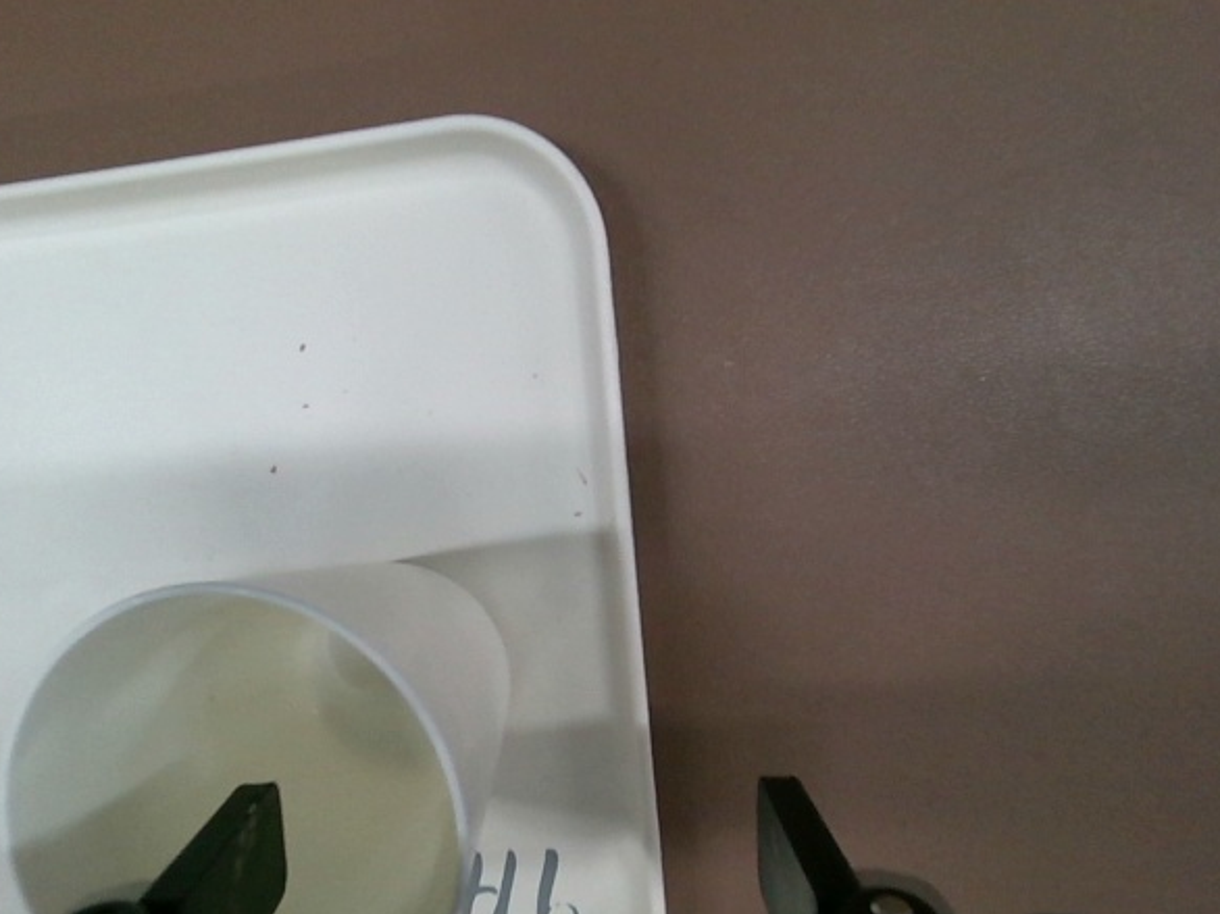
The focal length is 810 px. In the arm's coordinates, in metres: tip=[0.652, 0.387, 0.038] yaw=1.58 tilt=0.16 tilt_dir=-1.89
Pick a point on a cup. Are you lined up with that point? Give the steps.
Cup: at (348, 686)
Spot straight below the gripper: (520, 794)
Error right in the image ≈ -0.052 m
Error up in the image ≈ 0.010 m
Image right, in the arm's axes = (cos(yaw), sin(yaw)) = (cos(1.58), sin(1.58)) = (-0.009, 1.000)
Image up, in the arm's axes = (-sin(yaw), cos(yaw)) = (-1.000, -0.009)
Move = error right * image right + error up * image up = -0.052 * (-0.009, 1.000) + 0.010 * (-1.000, -0.009) = (-0.010, -0.052) m
New position = tip + move = (0.652, 0.387) + (-0.010, -0.052) = (0.642, 0.335) m
Distance to move = sqrt((-0.010)^2 + (-0.052)^2) = 0.053 m
Lined up (within 0.02 m)? 0.053 >= 0.02, so no
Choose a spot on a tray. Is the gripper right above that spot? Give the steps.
Tray: at (325, 350)
Spot straight below the gripper: (520, 794)
Error right in the image ≈ -0.054 m
Error up in the image ≈ 0.095 m
Image right, in the arm's axes = (cos(yaw), sin(yaw)) = (cos(1.58), sin(1.58)) = (-0.009, 1.000)
Image up, in the arm's axes = (-sin(yaw), cos(yaw)) = (-1.000, -0.009)
Move = error right * image right + error up * image up = -0.054 * (-0.009, 1.000) + 0.095 * (-1.000, -0.009) = (-0.095, -0.055) m
New position = tip + move = (0.652, 0.387) + (-0.095, -0.055) = (0.557, 0.332) m
Distance to move = sqrt((-0.095)^2 + (-0.055)^2) = 0.110 m
Lined up (within 0.02 m)? 0.110 >= 0.02, so no
